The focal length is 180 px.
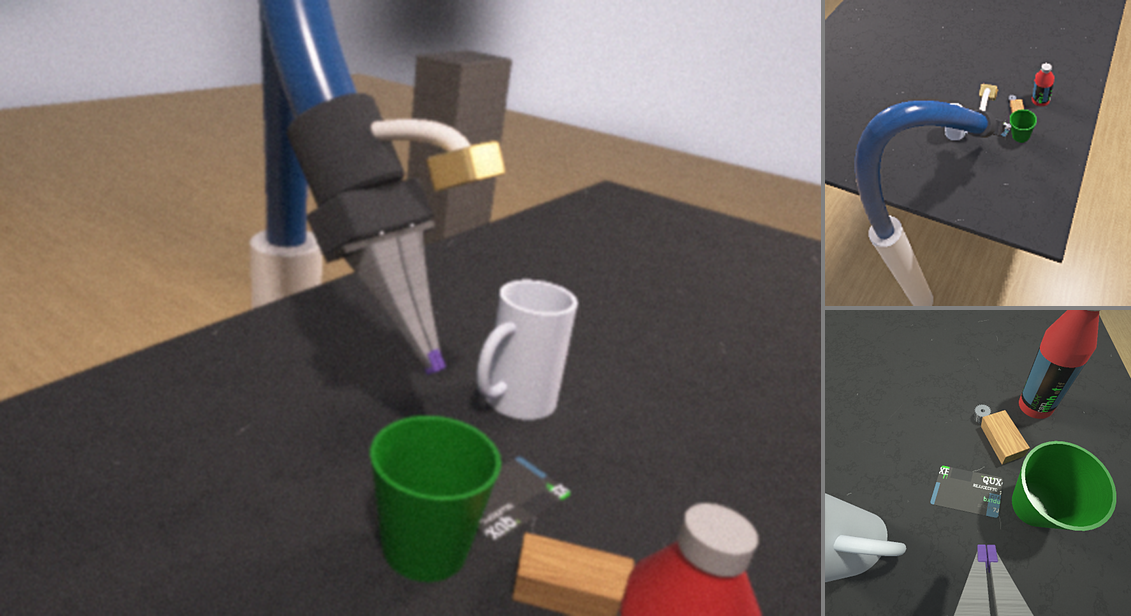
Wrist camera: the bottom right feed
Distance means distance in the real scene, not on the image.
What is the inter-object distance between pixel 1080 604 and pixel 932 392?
34.5 cm

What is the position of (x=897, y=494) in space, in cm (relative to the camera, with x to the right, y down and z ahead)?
(-10.2, 4.0, 22.2)

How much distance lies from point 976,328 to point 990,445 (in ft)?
1.012

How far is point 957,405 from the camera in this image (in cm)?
29.5

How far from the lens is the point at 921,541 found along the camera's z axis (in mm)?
201

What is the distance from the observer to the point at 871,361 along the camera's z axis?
0.325 meters

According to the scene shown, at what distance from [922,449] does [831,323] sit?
381mm

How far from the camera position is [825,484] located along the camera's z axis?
0.219 meters

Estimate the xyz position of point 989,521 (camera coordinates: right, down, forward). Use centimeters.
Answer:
(1.4, 7.2, 21.7)

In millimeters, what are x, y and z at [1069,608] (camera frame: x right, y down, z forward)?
(93, 149, 187)

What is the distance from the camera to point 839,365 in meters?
0.315

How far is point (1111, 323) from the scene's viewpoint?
1.938 m

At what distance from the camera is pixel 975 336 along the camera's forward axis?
15.21 inches

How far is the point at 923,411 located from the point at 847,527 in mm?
203

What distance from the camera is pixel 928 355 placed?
34.6cm

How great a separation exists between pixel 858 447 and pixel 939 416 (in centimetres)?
12.5

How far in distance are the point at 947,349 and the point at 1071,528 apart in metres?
0.381

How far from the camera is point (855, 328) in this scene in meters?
0.367
